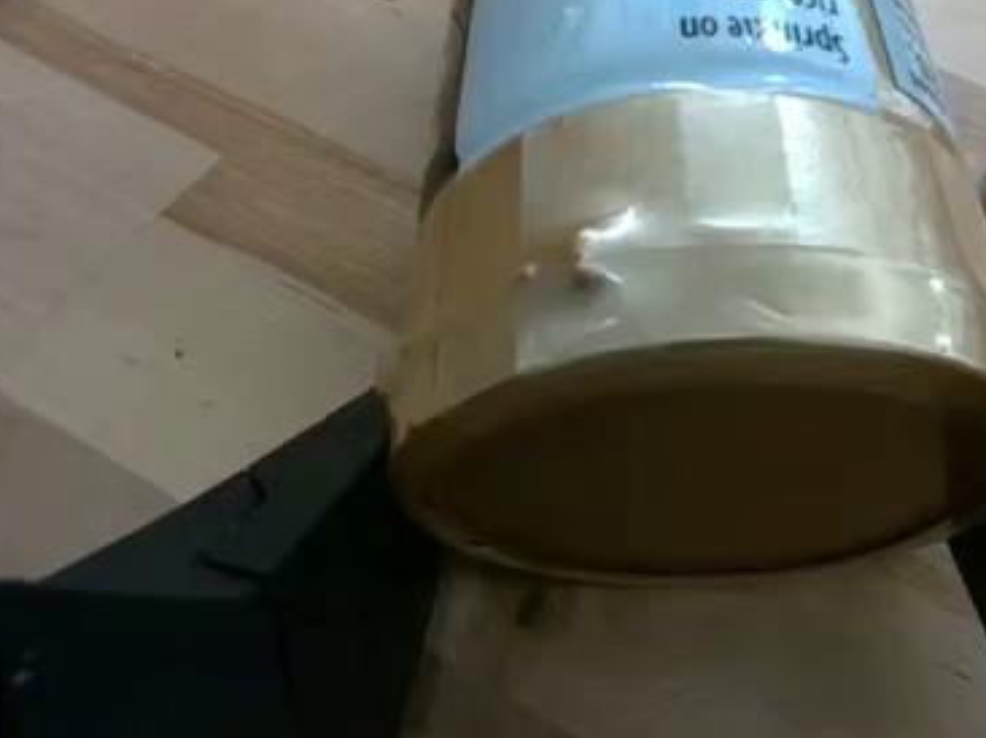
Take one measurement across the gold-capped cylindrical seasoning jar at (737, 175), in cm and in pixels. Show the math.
Actual span ≈ 5.0 cm
Edge pixels: (429, 175), (965, 175)
Span in the image = 965 - 429 = 536 px
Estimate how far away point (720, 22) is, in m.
0.080
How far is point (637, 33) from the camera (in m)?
0.080
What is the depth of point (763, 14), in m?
0.081
